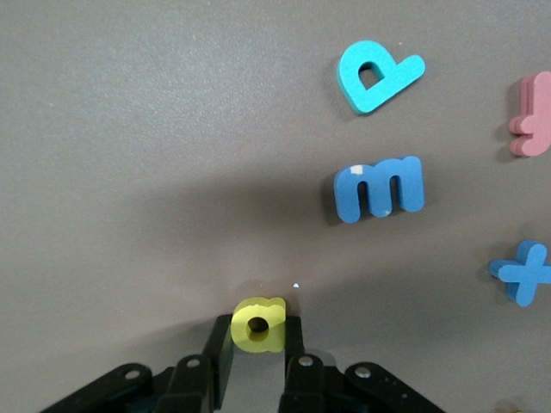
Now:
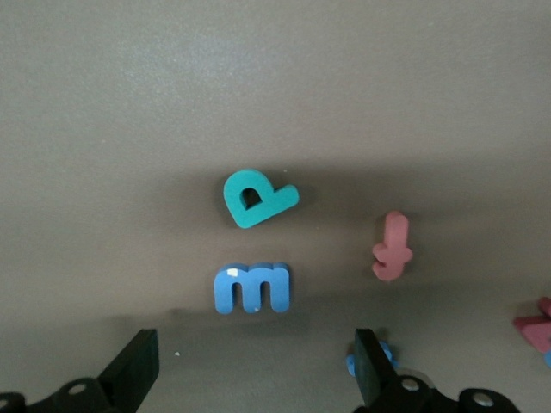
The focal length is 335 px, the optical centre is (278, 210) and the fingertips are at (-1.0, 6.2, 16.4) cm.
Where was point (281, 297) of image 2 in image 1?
[414, 192]
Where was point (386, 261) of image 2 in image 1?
[533, 132]
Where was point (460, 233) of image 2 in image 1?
out of view
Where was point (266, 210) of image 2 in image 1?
[390, 86]
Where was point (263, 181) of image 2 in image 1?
[383, 51]
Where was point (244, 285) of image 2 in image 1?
[371, 183]
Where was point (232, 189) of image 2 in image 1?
[348, 66]
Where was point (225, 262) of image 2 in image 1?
[344, 164]
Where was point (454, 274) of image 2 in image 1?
out of view
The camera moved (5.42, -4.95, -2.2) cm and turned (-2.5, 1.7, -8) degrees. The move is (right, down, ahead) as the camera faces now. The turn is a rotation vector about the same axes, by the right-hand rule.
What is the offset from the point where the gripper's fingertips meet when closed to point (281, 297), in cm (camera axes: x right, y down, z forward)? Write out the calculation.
Same point in image 1: (414, 192)
Lens distortion: small
Corrected for the turn = (414, 192) rotated by (2.5, -1.7, 8) degrees = (405, 196)
Disparity in x = 405 - 281 = 124 px
Pixels from centre = 405 - 278 = 127 px
Depth = (focal length · move right - pixels from centre · move ahead) / disparity = (335 · 5.42 - 127 · (-2.2)) / 124 = (1815.7 - (-279.4)) / 124 = 2095.1 / 124 = 16.9 cm
Right of the camera = (x - centre x) · depth / focal length = (281 - 278) · 16.9 / 335 = 0.2 cm
Down from the camera = (y - centre y) · depth / focal length = (297 - 210) · 16.9 / 335 = 4.4 cm
From the fingertips = (right, down, depth) - fingertips = (0.2, 4.4, 16.9) - (-1.0, 6.2, 16.4) = (1.2, -1.8, 0.5) cm
Between the fingers? maybe
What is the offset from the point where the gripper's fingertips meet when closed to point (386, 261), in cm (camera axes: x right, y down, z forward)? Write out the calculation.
Same point in image 1: (533, 132)
Lens distortion: small
Corrected for the turn = (533, 132) rotated by (2.5, -1.7, 8) degrees = (529, 154)
Disparity in x = 529 - 386 = 143 px
Pixels from centre = 529 - 278 = 251 px
Depth = (focal length · move right - pixels from centre · move ahead) / disparity = (335 · 5.42 - 251 · (-2.2)) / 143 = (1815.7 - (-552.2)) / 143 = 2367.9 / 143 = 16.6 cm
Right of the camera = (x - centre x) · depth / focal length = (386 - 278) · 16.6 / 335 = 5.4 cm
Down from the camera = (y - centre y) · depth / focal length = (261 - 210) · 16.6 / 335 = 2.5 cm
From the fingertips = (right, down, depth) - fingertips = (5.4, 2.5, 16.6) - (-1.0, 6.2, 16.4) = (6.4, -3.7, 0.2) cm
Between the fingers? no
